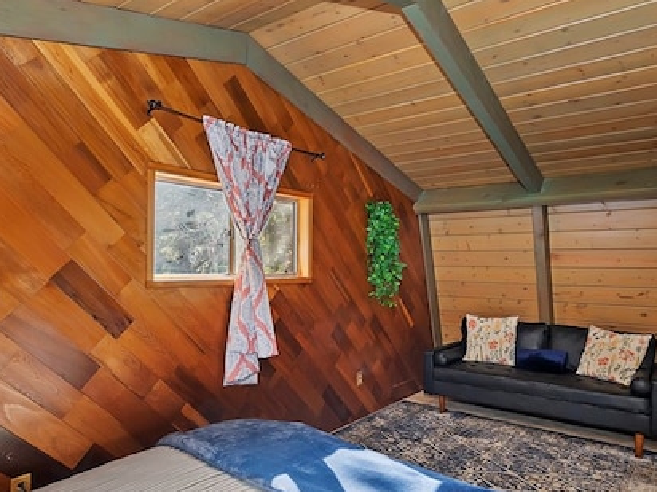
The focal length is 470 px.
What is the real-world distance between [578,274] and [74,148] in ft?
13.9

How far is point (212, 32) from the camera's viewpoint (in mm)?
3038

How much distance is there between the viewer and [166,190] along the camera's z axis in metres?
2.95

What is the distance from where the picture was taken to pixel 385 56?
3154 millimetres

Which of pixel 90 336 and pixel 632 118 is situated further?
pixel 632 118

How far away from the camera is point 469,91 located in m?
3.03

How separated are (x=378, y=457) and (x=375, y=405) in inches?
105

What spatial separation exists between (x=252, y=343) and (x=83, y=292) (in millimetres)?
1061

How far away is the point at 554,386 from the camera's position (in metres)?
3.69

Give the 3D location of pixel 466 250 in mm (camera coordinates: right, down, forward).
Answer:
(1489, 57, 5013)

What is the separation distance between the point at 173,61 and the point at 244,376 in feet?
6.52

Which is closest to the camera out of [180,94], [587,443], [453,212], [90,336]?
[90,336]

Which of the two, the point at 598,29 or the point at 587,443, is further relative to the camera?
the point at 587,443

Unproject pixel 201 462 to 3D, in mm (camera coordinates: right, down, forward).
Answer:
(-504, 870, 1888)

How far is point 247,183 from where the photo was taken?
10.3 ft

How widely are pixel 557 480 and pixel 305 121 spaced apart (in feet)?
10.2

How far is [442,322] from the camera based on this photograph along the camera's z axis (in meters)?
5.40

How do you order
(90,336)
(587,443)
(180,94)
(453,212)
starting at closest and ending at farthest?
(90,336) < (180,94) < (587,443) < (453,212)

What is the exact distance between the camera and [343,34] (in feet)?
9.92

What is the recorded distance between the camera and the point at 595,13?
8.10ft

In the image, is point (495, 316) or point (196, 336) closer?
point (196, 336)

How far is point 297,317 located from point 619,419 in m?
2.51

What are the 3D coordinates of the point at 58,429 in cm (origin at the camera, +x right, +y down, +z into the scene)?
(-130, 89, 231)
